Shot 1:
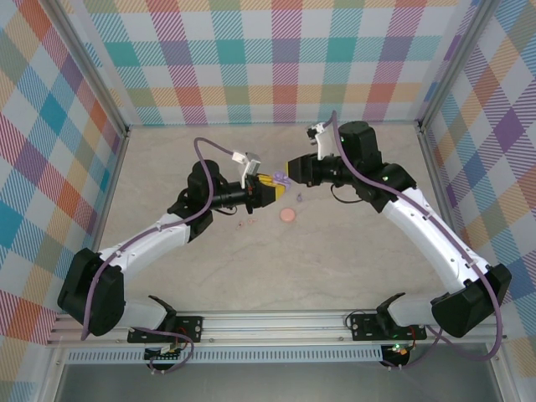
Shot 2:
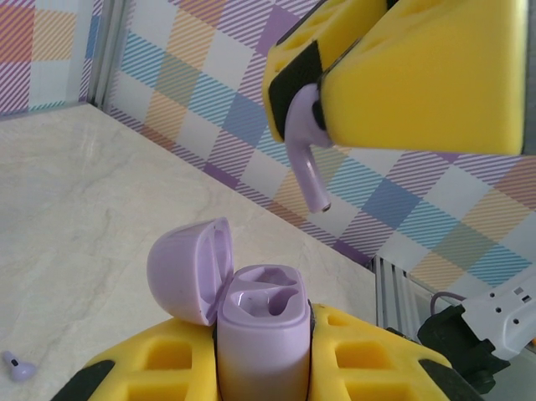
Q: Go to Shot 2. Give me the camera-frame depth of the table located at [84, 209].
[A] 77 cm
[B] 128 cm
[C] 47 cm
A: [C] 47 cm
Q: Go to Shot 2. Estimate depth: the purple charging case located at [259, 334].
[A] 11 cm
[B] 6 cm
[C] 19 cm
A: [B] 6 cm
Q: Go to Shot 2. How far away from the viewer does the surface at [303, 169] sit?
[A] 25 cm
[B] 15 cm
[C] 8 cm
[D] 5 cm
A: [C] 8 cm
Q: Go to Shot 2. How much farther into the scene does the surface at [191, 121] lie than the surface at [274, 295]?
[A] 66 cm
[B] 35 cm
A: [A] 66 cm
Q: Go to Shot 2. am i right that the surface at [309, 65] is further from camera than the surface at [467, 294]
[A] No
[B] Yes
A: [A] No
